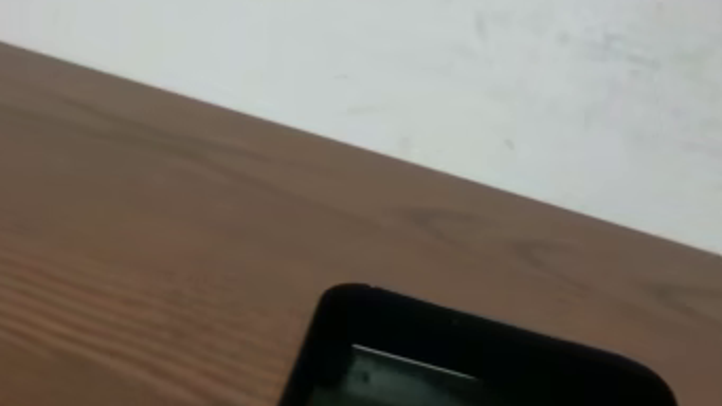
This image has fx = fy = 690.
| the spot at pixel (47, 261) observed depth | 15 in |
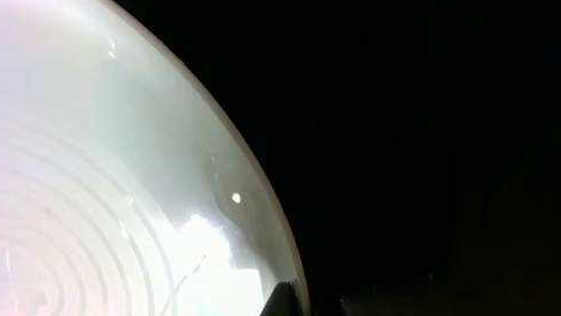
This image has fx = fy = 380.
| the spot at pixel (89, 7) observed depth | 4 in |
